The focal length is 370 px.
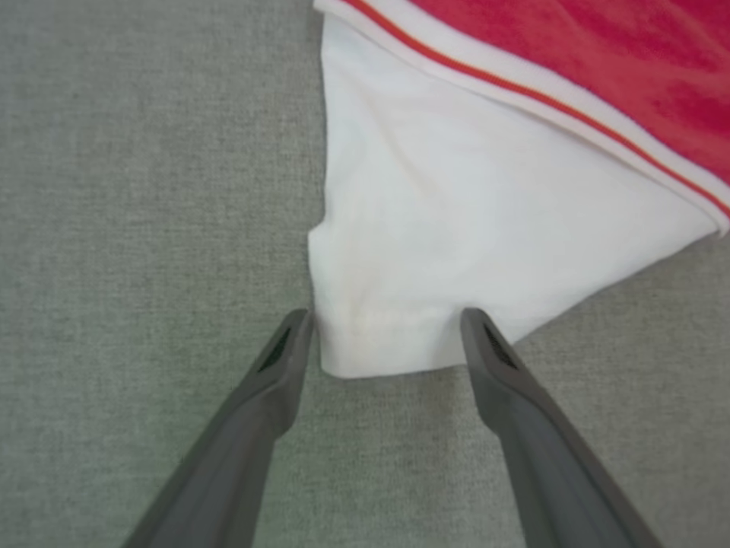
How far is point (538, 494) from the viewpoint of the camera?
0.06m

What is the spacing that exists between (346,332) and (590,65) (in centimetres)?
12.6

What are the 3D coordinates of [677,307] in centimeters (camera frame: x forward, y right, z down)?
(12.1, 10.9, 1.2)

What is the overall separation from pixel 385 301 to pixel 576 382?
0.07 metres

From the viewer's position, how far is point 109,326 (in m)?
0.10

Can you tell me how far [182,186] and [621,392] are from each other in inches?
5.99

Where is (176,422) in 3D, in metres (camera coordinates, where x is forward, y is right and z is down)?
(0.100, -0.051, 0.041)

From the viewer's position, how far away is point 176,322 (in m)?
0.10

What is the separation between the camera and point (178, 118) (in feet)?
0.39

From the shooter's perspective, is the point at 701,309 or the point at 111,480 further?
the point at 701,309

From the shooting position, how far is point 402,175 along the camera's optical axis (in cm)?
11.8

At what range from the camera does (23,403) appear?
0.316ft

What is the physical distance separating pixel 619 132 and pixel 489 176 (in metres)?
0.05

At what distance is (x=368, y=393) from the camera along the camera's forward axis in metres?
0.11

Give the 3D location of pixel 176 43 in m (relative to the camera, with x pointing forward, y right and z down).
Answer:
(0.126, -0.062, -0.077)

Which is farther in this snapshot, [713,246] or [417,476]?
[713,246]

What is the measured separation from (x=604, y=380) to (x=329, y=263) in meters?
0.10

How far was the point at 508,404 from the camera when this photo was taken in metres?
0.07

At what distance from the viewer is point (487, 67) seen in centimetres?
12.7

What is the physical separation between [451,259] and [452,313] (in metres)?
0.02
